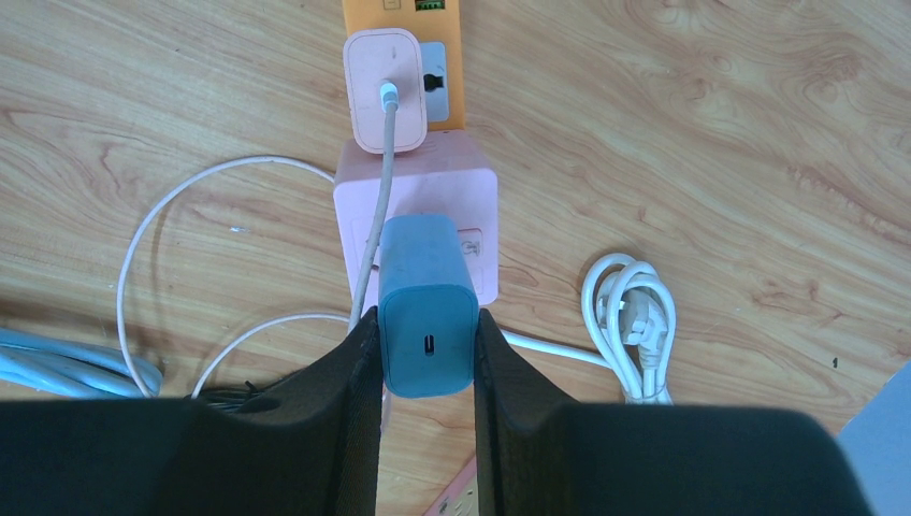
camera frame is x right, y up, z backward. where is the blue plug, in centimeters?
Answer:
(-0.6, -1.2, -12.5)
